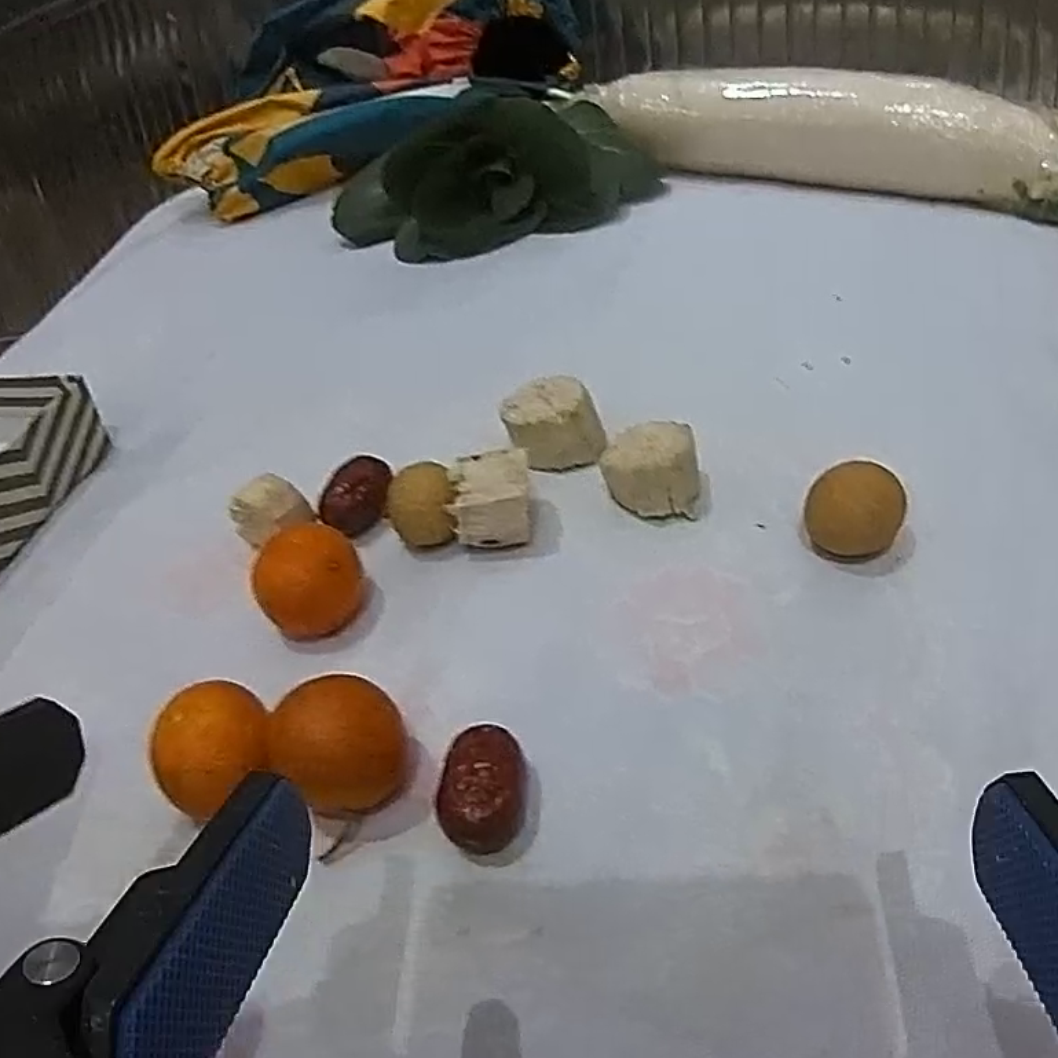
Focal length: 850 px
> Planning a pinch grasp on the wrinkled red date @ <486, 772>: how wide is it (m)?
0.019m
> Can you tell how far the wrinkled red date @ <486, 772> is from the camera (m)?
0.175m
